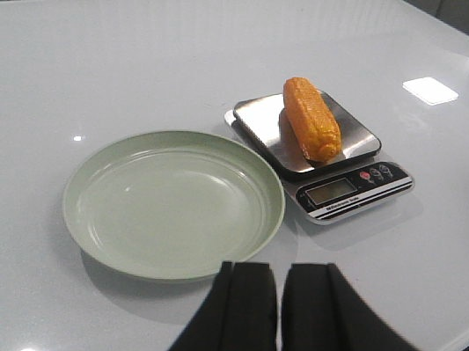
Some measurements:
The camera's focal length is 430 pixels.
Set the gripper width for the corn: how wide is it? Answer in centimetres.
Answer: 4.3cm
